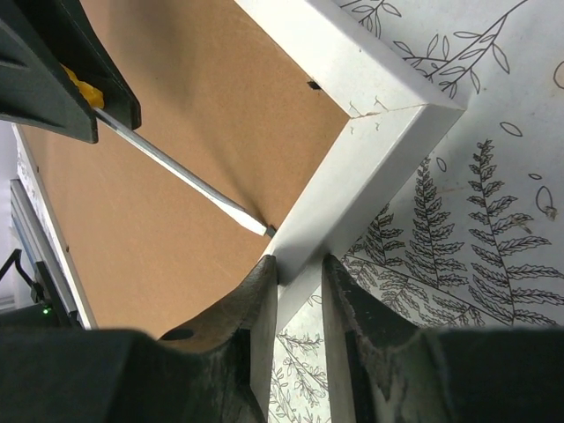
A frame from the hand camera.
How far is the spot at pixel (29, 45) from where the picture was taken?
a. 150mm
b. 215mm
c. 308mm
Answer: a. 150mm
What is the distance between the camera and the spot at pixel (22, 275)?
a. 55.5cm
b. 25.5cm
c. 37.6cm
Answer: a. 55.5cm
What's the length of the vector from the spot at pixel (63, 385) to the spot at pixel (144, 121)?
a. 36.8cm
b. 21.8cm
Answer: b. 21.8cm
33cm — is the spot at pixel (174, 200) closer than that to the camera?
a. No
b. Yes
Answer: b. Yes
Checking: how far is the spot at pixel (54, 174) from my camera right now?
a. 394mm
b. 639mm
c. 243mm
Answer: a. 394mm
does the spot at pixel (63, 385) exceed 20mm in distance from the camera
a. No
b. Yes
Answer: b. Yes
